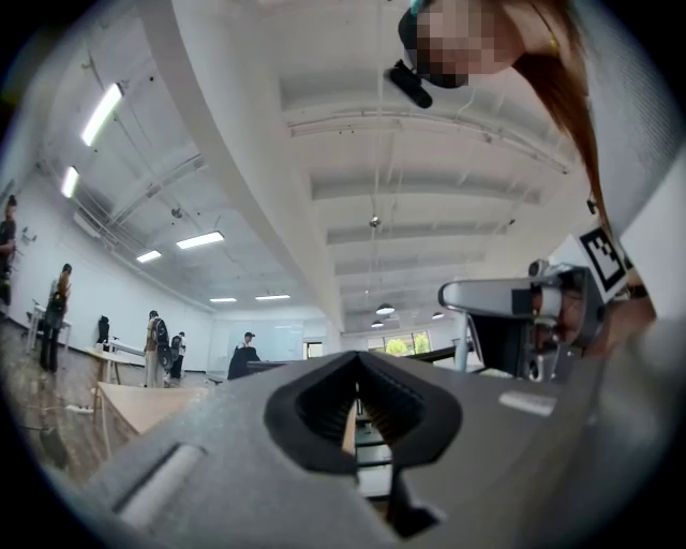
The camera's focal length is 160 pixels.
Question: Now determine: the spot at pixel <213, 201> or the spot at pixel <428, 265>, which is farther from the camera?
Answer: The spot at pixel <428, 265>

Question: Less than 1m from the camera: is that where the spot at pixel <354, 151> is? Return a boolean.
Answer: False

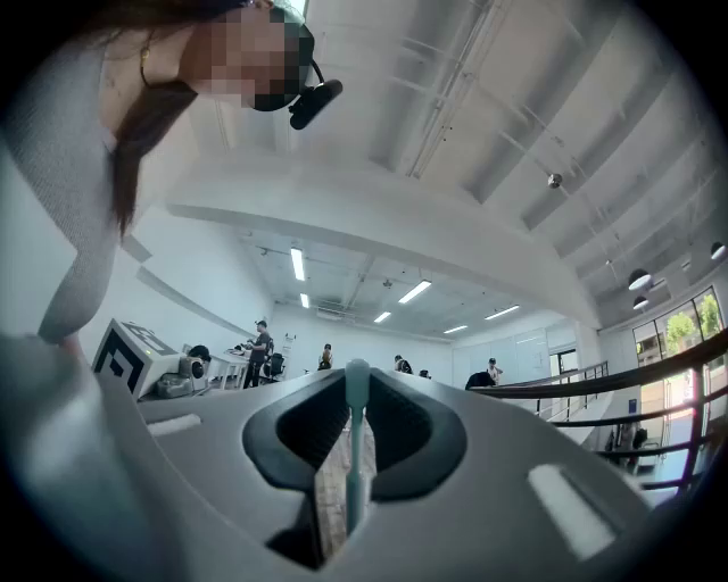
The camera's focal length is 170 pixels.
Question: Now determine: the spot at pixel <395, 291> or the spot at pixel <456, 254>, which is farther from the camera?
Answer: The spot at pixel <395, 291>

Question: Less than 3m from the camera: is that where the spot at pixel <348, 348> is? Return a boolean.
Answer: False

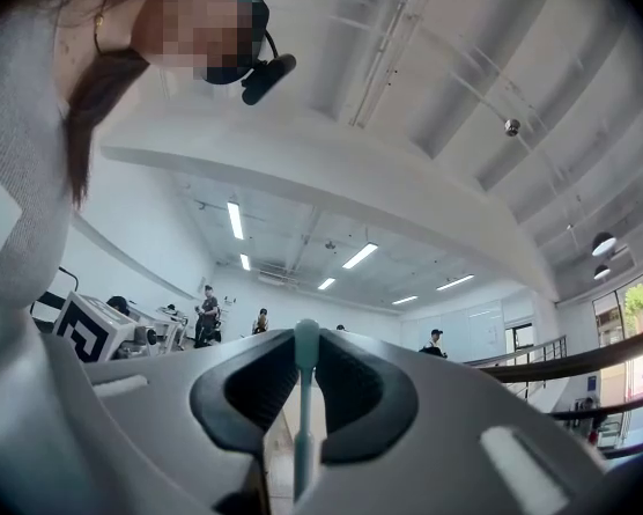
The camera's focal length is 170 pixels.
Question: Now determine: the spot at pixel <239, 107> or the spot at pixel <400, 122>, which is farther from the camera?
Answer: The spot at pixel <400, 122>

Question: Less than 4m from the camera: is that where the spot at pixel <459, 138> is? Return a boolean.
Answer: True

